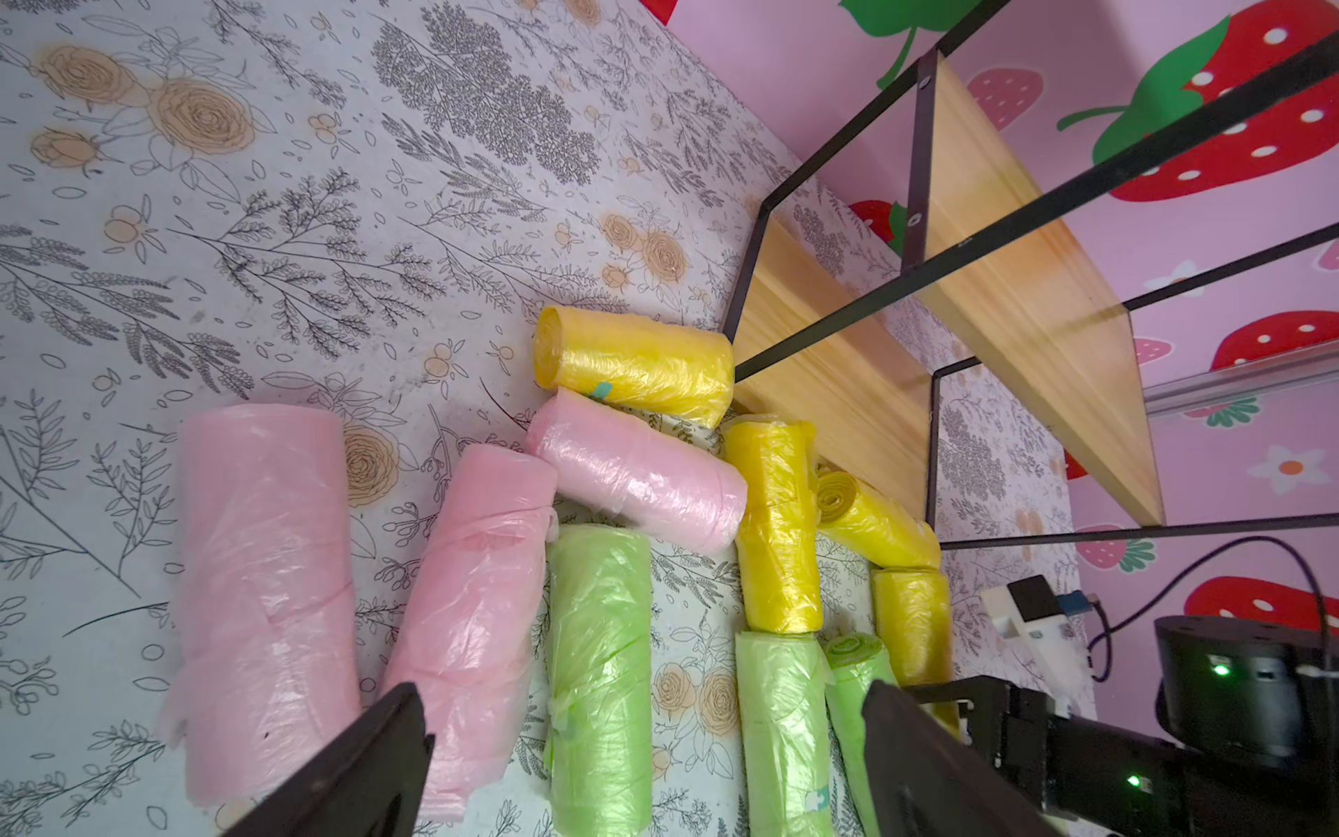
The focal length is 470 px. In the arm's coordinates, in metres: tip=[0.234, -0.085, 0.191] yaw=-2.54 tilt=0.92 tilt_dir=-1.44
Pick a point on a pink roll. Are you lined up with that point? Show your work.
Pink roll: at (639, 475)
Spot straight below the gripper: (493, 646)
Offset right in the image: about 0.073 m
Offset up in the image: about 0.081 m
Image right, in the arm's axes = (cos(yaw), sin(yaw)) = (cos(-2.54), sin(-2.54)) = (-0.824, -0.566)
Image up, in the arm's axes = (-sin(yaw), cos(yaw)) = (0.566, -0.824)
Move = offset right * image right + offset up * image up = 0.073 * (-0.824, -0.566) + 0.081 * (0.566, -0.824) = (-0.014, -0.108) m
Goal = tip + move = (0.234, -0.085) + (-0.014, -0.108) = (0.220, -0.193) m
Length of the move = sqrt((-0.014)^2 + (-0.108)^2) = 0.109 m
Lined up (within 0.02 m)? 0.109 >= 0.02, so no
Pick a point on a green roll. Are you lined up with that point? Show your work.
Green roll: at (597, 556)
Spot straight below the gripper: (493, 646)
Offset right in the image: about 0.050 m
Offset up in the image: about 0.039 m
Image right, in the arm's axes = (cos(yaw), sin(yaw)) = (cos(-2.54), sin(-2.54)) = (-0.824, -0.566)
Image up, in the arm's axes = (-sin(yaw), cos(yaw)) = (0.566, -0.824)
Move = offset right * image right + offset up * image up = 0.050 * (-0.824, -0.566) + 0.039 * (0.566, -0.824) = (-0.019, -0.060) m
Goal = tip + move = (0.234, -0.085) + (-0.019, -0.060) = (0.215, -0.145) m
Length of the move = sqrt((-0.019)^2 + (-0.060)^2) = 0.063 m
Lined up (within 0.02 m)? 0.063 >= 0.02, so no
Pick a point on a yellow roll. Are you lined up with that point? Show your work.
Yellow roll: at (634, 361)
Spot straight below the gripper: (493, 646)
Offset right in the image: about 0.068 m
Offset up in the image: about 0.147 m
Image right, in the arm's axes = (cos(yaw), sin(yaw)) = (cos(-2.54), sin(-2.54)) = (-0.824, -0.566)
Image up, in the arm's axes = (-sin(yaw), cos(yaw)) = (0.566, -0.824)
Move = offset right * image right + offset up * image up = 0.068 * (-0.824, -0.566) + 0.147 * (0.566, -0.824) = (0.027, -0.160) m
Goal = tip + move = (0.234, -0.085) + (0.027, -0.160) = (0.261, -0.245) m
Length of the move = sqrt(0.027^2 + (-0.160)^2) = 0.162 m
Lined up (within 0.02 m)? 0.162 >= 0.02, so no
